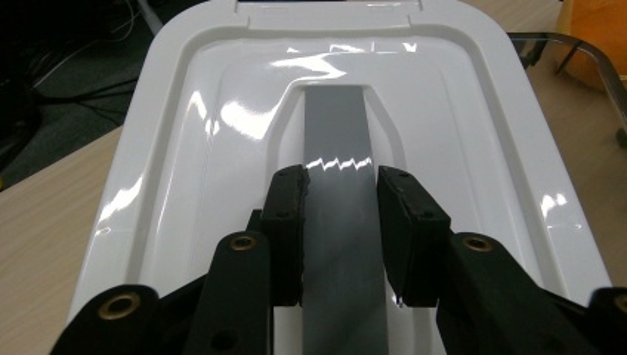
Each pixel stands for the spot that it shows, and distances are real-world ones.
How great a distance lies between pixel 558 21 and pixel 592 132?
14.0cm

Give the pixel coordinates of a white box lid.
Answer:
(206,126)

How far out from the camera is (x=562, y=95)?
36.3 cm

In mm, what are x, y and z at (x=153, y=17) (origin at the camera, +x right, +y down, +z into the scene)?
(-845, -845, 1674)

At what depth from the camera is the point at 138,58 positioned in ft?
5.203

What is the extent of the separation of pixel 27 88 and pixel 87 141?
0.461m

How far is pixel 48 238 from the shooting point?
34.1 centimetres

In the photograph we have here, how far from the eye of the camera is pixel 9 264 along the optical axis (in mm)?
330

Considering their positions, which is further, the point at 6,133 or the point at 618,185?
the point at 6,133

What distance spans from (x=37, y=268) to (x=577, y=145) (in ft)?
1.856

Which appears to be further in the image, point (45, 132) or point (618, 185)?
point (45, 132)

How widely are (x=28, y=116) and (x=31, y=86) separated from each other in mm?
233

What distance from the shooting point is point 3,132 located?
53.81 inches

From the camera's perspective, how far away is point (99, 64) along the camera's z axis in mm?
1596

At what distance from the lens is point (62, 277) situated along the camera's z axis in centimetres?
31.5

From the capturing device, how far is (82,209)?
0.356 meters

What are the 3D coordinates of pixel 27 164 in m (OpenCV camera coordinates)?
(-1.156, -0.052, 1.285)

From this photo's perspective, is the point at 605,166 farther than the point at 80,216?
No
